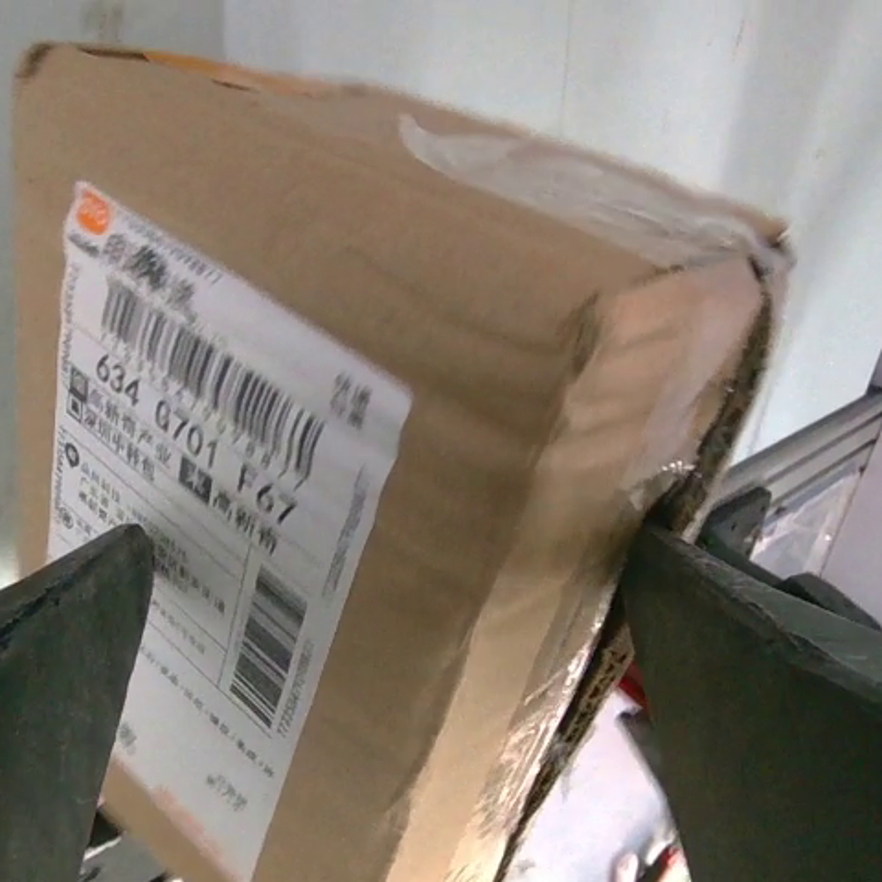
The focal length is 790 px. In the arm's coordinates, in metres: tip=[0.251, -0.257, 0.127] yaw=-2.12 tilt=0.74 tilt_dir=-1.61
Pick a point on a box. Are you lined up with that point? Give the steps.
Box: at (395, 326)
Where the gripper would land if lowered straight down: (385, 536)
Gap right in the image ≈ -0.007 m
Gap up in the image ≈ 0.047 m
Image right, in the arm's axes = (cos(yaw), sin(yaw)) = (cos(-2.12), sin(-2.12)) = (-0.522, -0.853)
Image up, in the arm's axes = (-sin(yaw), cos(yaw)) = (0.853, -0.522)
Move = gap right × image right + gap up × image up = -0.007 × (-0.522, -0.853) + 0.047 × (0.853, -0.522) = (0.044, -0.019) m
Target = tip + move = (0.251, -0.257) + (0.044, -0.019) = (0.295, -0.276) m
Distance to move = √(0.044² + (-0.019)²) = 0.048 m
Lined up (within 0.02 m)? 0.048 ≥ 0.02, so no
